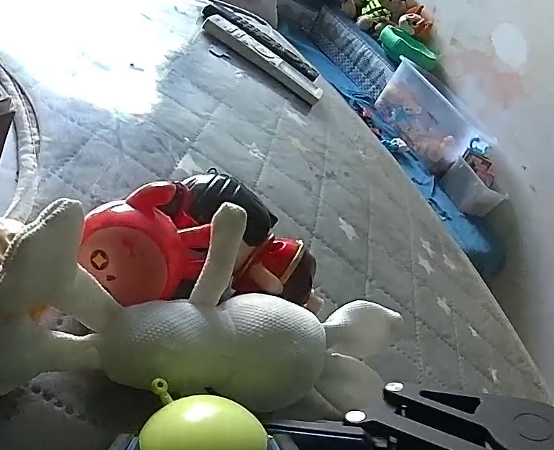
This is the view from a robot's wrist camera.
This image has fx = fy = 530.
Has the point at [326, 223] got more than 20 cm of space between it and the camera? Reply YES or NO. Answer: YES
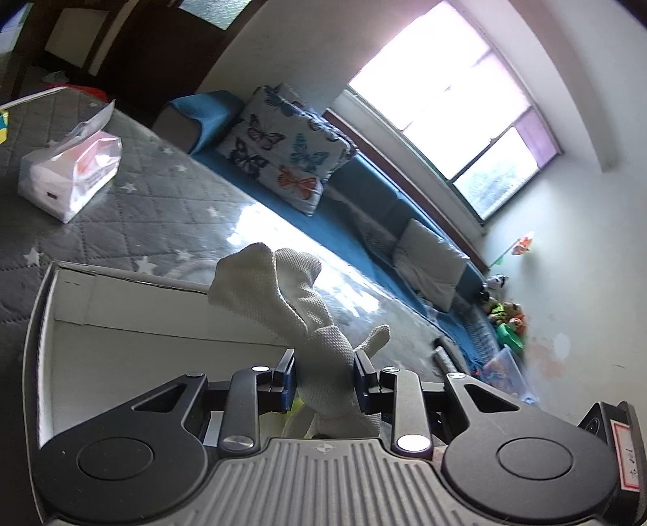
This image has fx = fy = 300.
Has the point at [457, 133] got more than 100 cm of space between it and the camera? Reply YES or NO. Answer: YES
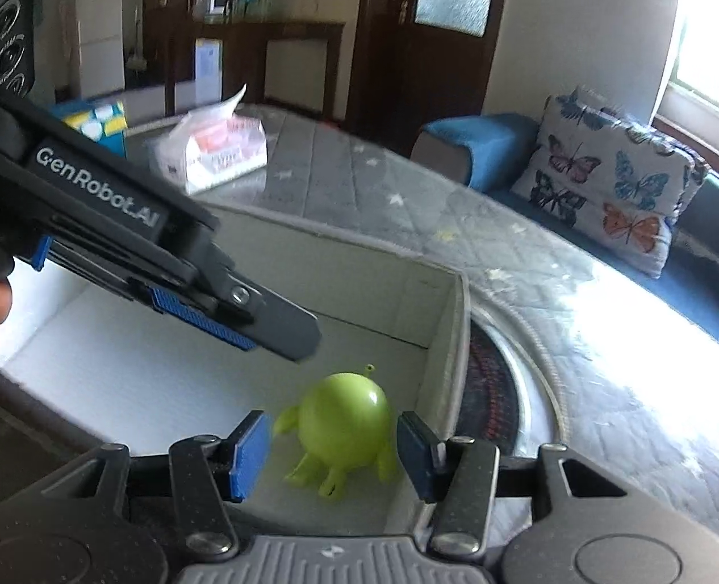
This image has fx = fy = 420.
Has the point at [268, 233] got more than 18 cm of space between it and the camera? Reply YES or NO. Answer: YES
